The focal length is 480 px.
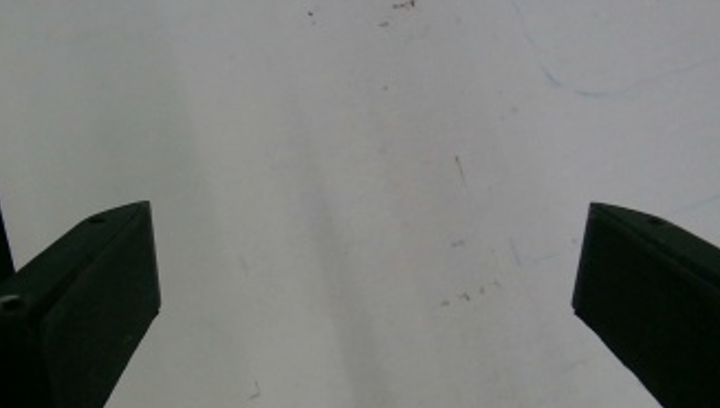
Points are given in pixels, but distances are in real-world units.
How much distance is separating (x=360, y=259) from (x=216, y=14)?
0.507 feet

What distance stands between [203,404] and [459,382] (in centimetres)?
13.0

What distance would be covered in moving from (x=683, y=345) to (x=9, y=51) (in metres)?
0.309

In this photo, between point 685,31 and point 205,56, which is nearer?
point 205,56

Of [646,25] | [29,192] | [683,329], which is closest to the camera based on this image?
[683,329]

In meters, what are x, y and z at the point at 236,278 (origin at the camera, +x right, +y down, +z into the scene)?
(-0.064, 0.039, 0.243)

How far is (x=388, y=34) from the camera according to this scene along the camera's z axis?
0.265 meters

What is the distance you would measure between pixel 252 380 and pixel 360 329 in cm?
6.0

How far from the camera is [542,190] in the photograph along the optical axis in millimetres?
265

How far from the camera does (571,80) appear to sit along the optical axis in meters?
0.273

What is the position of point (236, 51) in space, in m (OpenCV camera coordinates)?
(-0.067, -0.083, 0.255)

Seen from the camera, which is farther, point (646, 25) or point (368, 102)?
point (646, 25)

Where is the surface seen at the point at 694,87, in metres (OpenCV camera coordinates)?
(0.186, -0.065, 0.280)

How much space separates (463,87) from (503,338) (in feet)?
0.443

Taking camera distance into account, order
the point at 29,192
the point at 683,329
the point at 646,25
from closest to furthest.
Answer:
1. the point at 683,329
2. the point at 29,192
3. the point at 646,25

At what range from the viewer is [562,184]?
26.6 cm

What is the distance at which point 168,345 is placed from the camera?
23.7 centimetres

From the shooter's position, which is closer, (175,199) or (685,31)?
(175,199)

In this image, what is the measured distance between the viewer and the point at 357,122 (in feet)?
0.846

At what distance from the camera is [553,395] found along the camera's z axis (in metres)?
0.255

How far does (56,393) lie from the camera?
0.195 feet

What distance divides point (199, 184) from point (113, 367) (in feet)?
0.589

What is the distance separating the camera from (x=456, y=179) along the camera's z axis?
0.261 metres
